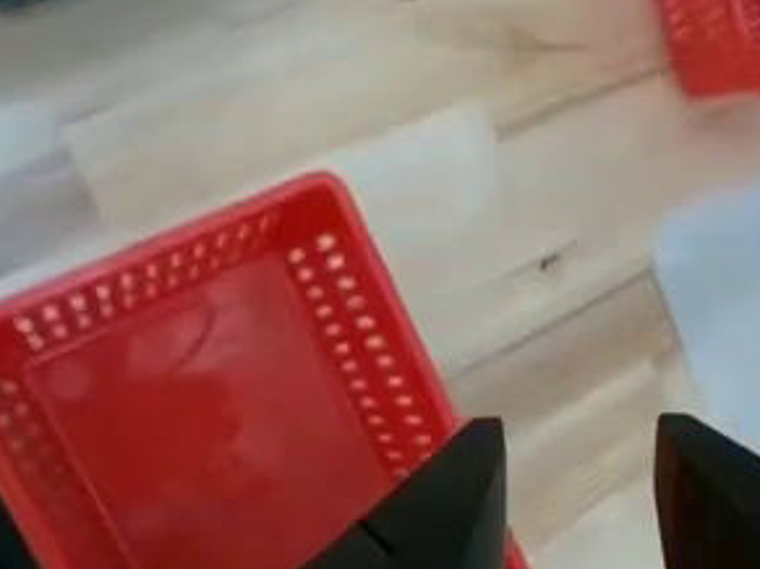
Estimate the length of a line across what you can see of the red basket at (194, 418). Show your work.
Real size ≈ 11.3 cm
Opposite edges: (9, 507), (406, 313)
Size in pixels = √((406 - 9)² + (507 - 313)²) = 442 px
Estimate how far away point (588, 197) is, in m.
0.363
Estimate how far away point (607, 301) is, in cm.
36.4
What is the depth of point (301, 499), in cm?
29.2
